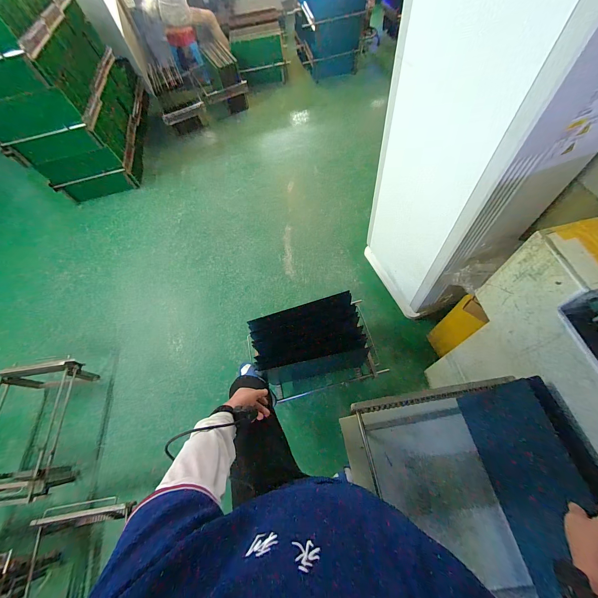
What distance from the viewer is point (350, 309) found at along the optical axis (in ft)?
4.402

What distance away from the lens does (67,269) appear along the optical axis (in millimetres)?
2174

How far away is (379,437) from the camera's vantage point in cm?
88.7

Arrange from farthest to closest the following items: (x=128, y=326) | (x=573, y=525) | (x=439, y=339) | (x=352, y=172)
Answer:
(x=352, y=172), (x=128, y=326), (x=439, y=339), (x=573, y=525)

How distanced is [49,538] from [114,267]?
1676mm

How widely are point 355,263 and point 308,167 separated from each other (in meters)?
1.198

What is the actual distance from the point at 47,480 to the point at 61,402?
1.214 ft

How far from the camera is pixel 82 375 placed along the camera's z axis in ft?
5.148

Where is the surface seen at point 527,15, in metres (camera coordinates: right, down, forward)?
(0.481, -0.596, 0.559)

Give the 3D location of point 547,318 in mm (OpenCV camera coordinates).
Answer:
(519, 41, 556)

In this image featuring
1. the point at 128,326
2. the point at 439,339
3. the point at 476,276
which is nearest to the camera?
the point at 476,276

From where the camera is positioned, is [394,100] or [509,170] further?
[394,100]

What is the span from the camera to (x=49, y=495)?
1.343 metres

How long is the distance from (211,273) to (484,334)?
67.63 inches

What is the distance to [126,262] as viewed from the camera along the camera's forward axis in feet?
7.064

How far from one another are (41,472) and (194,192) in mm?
2187

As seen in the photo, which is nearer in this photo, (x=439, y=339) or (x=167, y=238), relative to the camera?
(x=439, y=339)

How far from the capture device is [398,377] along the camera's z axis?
1549mm

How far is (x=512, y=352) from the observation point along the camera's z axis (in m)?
0.672

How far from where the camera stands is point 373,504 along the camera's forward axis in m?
0.367

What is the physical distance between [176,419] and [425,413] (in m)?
1.343

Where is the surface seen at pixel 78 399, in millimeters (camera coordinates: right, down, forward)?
(-1285, 588, 1552)

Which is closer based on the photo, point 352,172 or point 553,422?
point 553,422
